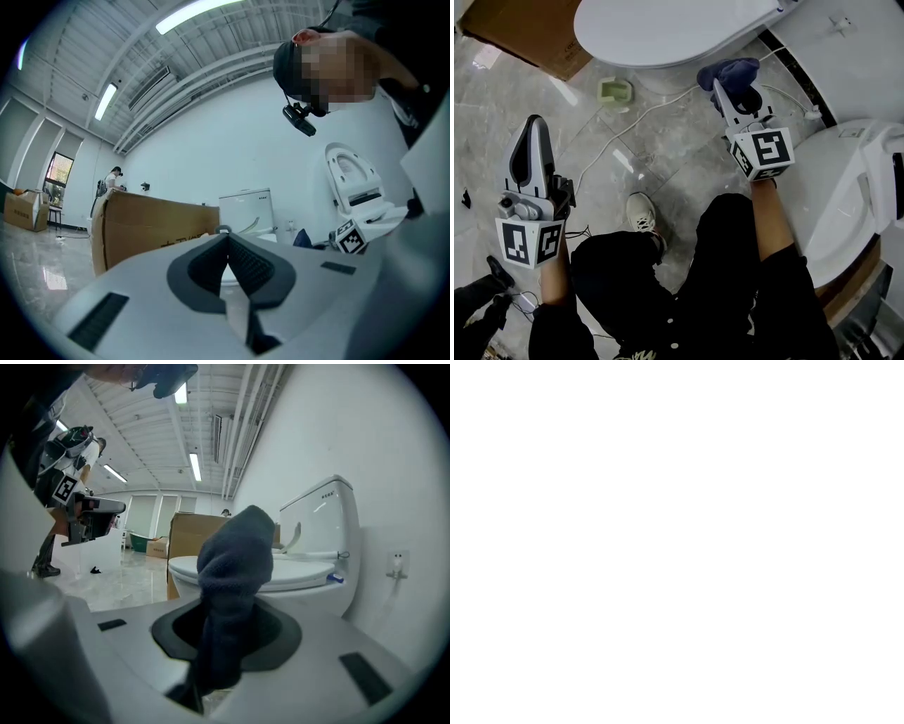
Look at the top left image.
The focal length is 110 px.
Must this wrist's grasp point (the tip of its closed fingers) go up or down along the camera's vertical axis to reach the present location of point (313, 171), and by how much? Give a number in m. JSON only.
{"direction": "up", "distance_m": 0.133}

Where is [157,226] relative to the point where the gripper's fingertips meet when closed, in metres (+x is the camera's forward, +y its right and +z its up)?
(0.267, -0.294, -0.134)

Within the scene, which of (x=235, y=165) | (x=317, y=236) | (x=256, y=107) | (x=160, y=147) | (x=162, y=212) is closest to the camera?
(x=162, y=212)

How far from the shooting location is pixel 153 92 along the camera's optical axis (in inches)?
53.07

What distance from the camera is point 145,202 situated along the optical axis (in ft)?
1.156

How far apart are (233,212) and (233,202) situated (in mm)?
65

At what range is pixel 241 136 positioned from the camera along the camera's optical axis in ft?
3.532

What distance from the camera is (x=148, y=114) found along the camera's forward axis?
1.701 metres

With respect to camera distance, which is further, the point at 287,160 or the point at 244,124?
the point at 244,124

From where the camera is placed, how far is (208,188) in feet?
3.454

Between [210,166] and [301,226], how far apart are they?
985 mm

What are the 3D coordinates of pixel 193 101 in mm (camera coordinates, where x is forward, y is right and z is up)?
(1586, -586, 1432)

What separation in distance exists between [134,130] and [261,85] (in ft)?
9.221

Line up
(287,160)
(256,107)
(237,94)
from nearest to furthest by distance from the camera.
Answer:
(287,160) < (256,107) < (237,94)

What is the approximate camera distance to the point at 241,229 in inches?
24.33

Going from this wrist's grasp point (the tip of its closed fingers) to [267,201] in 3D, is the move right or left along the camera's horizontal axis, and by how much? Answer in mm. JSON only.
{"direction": "right", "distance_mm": 243}

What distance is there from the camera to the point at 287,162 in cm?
82.3

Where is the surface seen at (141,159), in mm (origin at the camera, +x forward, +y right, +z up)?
(1980, -1897, 487)

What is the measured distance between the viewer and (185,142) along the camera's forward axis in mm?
1430

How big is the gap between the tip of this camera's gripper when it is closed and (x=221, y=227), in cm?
56.6

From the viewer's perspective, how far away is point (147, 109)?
1.540 m

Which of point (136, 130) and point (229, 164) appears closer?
point (229, 164)

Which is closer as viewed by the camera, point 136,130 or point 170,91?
point 170,91

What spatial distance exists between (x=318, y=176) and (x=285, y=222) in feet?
1.488

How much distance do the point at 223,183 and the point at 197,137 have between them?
816mm

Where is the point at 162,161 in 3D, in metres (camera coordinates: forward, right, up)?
(1.540, -1.010, 0.315)

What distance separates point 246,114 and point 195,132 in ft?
2.435
